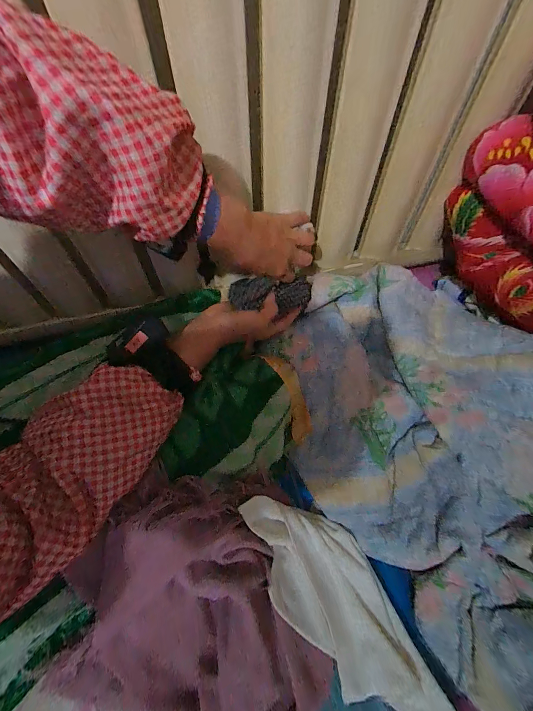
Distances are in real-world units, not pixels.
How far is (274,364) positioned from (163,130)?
0.283 metres

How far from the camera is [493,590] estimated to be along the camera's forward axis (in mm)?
311

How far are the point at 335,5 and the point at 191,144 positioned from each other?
0.197 meters

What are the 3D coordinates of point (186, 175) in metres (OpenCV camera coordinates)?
(-0.067, -0.148, 0.232)

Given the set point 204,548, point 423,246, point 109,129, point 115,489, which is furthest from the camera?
point 423,246

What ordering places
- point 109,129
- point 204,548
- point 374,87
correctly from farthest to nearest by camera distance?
1. point 374,87
2. point 204,548
3. point 109,129

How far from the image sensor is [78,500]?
9.62 inches

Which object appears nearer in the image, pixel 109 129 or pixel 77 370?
pixel 109 129

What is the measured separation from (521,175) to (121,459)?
0.526m

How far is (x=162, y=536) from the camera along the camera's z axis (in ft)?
0.920

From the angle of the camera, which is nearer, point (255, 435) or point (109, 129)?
point (109, 129)

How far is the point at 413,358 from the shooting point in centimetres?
41.4

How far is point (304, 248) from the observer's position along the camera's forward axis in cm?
39.3

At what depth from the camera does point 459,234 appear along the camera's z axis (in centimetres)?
43.8

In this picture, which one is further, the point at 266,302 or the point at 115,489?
the point at 266,302

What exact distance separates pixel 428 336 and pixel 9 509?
0.515m

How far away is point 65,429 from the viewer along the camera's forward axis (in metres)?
0.258

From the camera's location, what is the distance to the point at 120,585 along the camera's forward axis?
265mm

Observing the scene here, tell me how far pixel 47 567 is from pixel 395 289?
0.508 meters

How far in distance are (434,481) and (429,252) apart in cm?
39.5

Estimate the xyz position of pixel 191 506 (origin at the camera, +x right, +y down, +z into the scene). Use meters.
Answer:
(-0.079, 0.156, 0.289)

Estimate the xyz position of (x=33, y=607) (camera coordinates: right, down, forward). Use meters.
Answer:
(-0.230, 0.248, 0.264)

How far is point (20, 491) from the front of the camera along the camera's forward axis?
22.6cm
